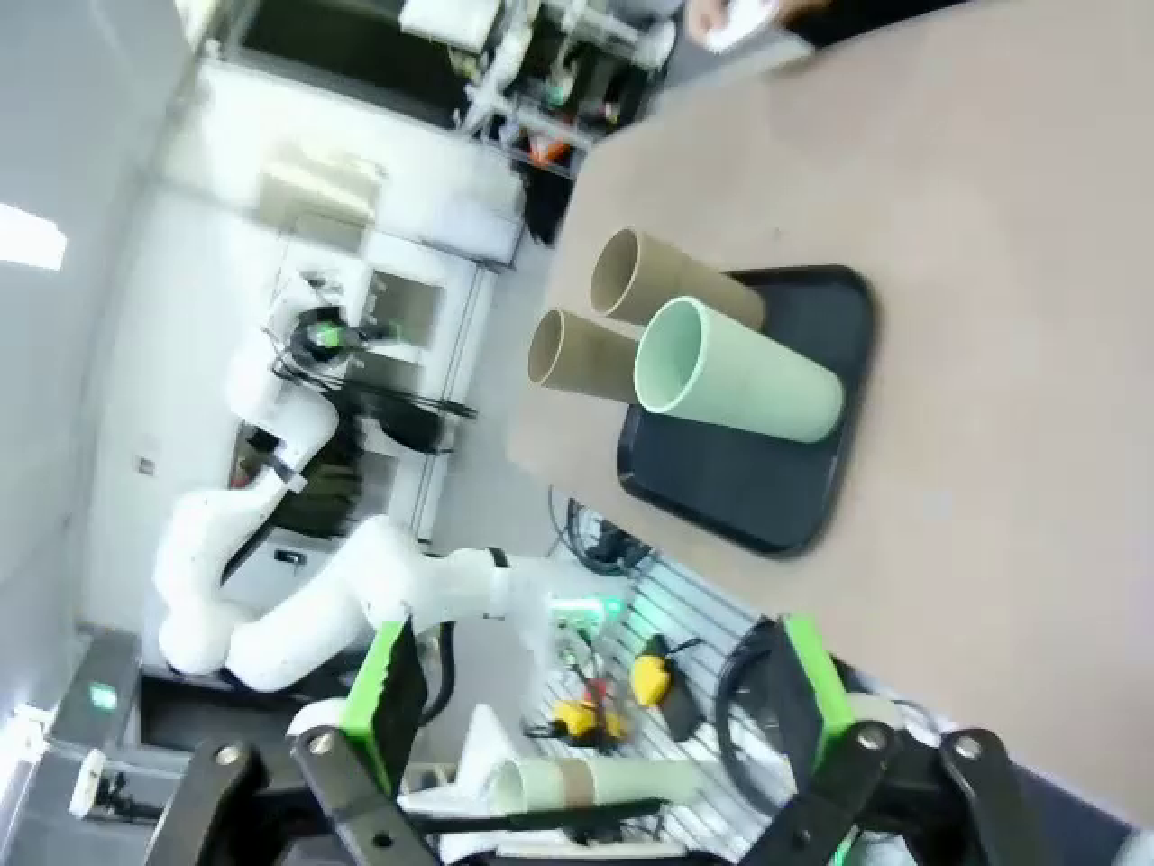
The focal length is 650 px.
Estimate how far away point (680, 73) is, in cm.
275.0
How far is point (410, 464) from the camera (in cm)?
440.4
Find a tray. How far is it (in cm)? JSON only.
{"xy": [763, 491], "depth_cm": 57.6}
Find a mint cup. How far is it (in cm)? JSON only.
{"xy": [704, 368], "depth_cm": 43.2}
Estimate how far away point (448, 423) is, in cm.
433.0
